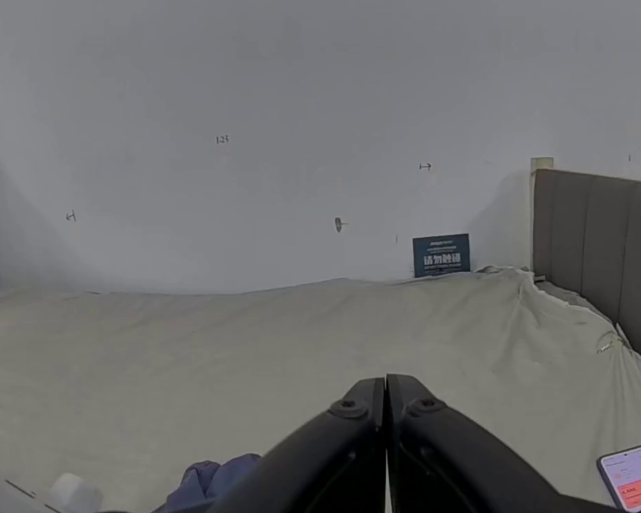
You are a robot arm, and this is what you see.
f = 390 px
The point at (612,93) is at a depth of 0.973 m.
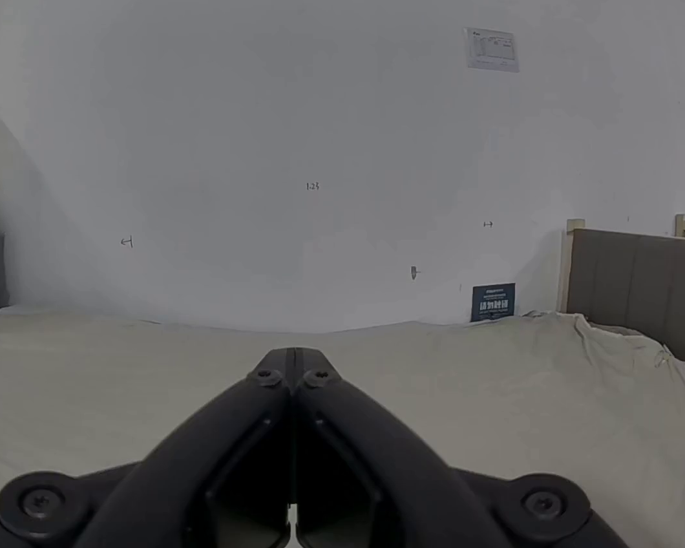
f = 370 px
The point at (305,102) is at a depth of 1.081 m.
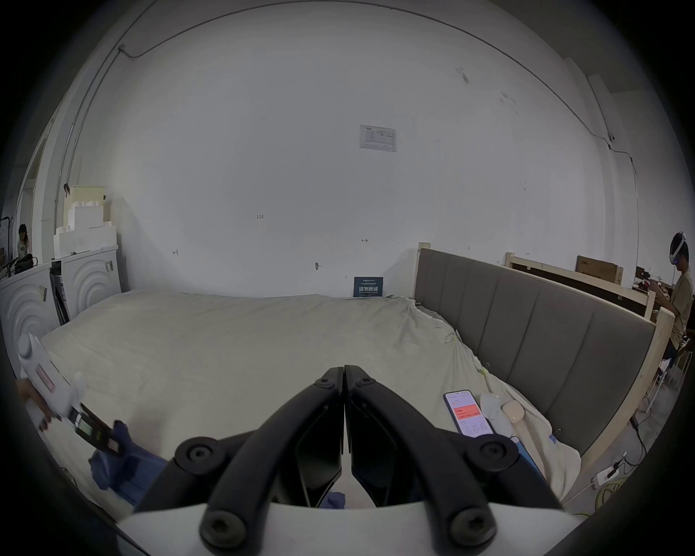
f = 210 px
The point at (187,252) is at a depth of 1.079 m.
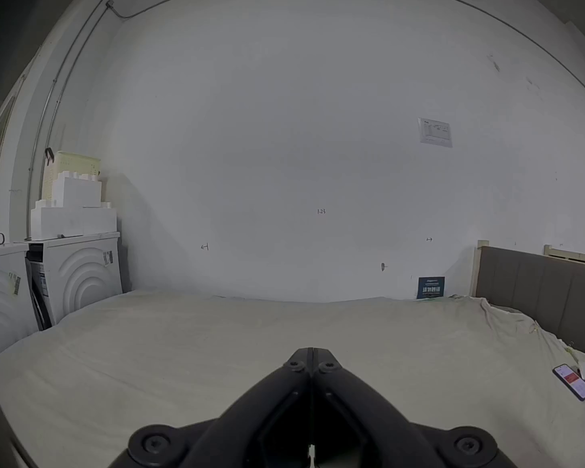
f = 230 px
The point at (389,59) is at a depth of 1.073 m.
